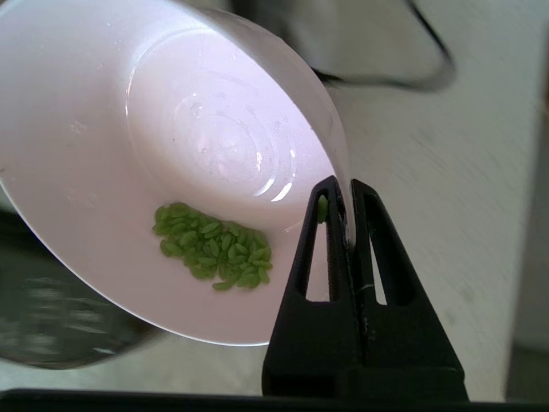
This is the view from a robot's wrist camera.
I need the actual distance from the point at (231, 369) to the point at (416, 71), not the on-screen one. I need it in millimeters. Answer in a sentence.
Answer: I'd say 384 mm.
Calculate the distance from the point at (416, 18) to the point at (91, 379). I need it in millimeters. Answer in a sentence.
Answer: I'd say 542 mm.
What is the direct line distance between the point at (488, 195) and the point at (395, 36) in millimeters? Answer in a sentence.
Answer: My estimate is 200 mm.
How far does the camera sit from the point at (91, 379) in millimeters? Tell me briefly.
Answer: 433 mm.
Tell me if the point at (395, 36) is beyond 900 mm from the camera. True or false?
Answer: False.
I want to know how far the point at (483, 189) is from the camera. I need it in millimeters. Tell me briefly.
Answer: Roughly 365 mm.
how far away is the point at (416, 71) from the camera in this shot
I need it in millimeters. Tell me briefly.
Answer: Around 387 mm.
